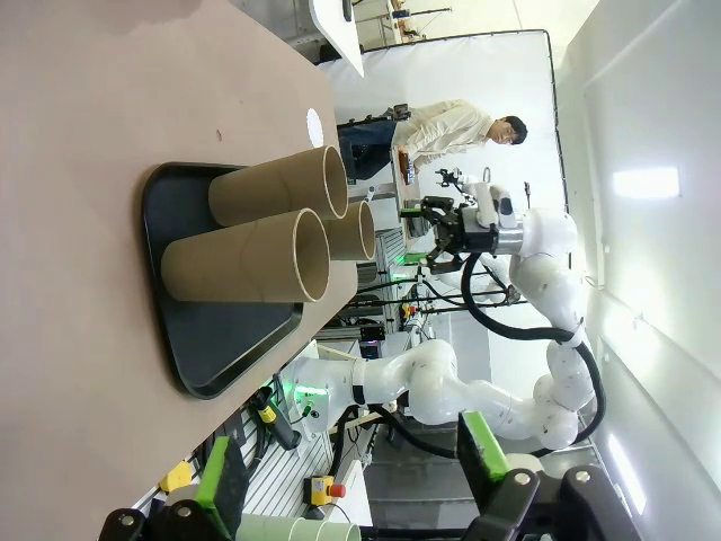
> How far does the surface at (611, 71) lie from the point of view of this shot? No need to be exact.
The depth is 264 cm.
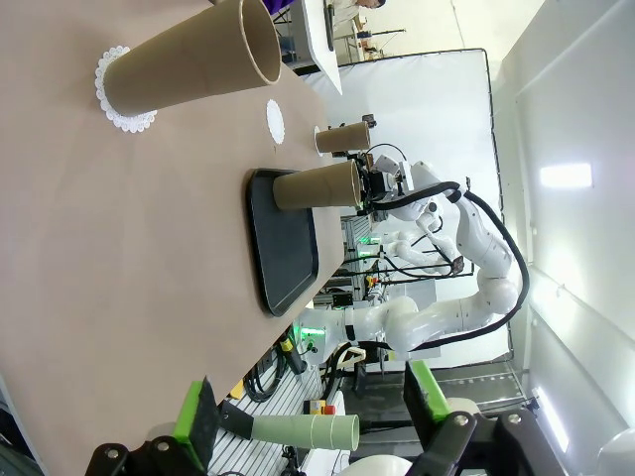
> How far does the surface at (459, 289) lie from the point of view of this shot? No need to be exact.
The depth is 355 cm.
